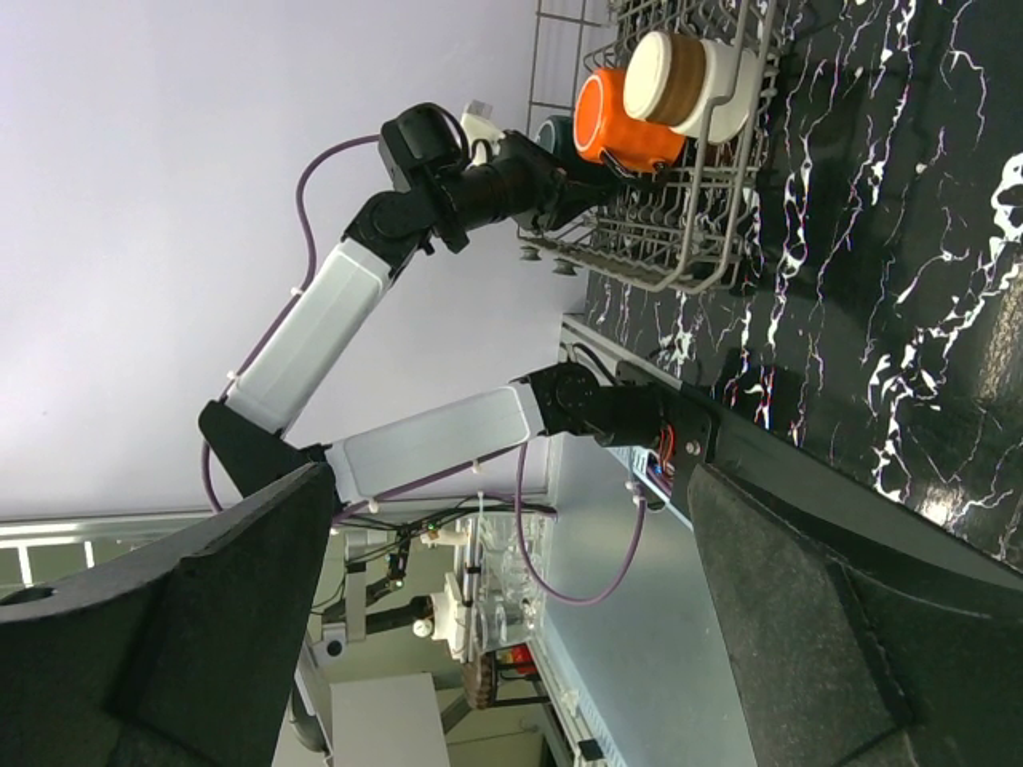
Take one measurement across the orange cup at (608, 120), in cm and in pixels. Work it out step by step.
True size ≈ 10.5 cm
Endpoints: (581, 90), (654, 170)
Size in the image = √((654 − 581)² + (170 − 90)²) = 108 px
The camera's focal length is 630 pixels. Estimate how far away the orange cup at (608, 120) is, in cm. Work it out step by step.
Distance = focal length × true size / size in the image = 630 × 10.5 / 108 = 61.2 cm
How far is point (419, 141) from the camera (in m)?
0.574
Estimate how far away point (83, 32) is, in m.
0.663
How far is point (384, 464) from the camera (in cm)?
52.8
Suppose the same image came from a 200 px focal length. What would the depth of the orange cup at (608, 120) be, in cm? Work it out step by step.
Distance = focal length × true size / size in the image = 200 × 10.5 / 108 = 19.4 cm
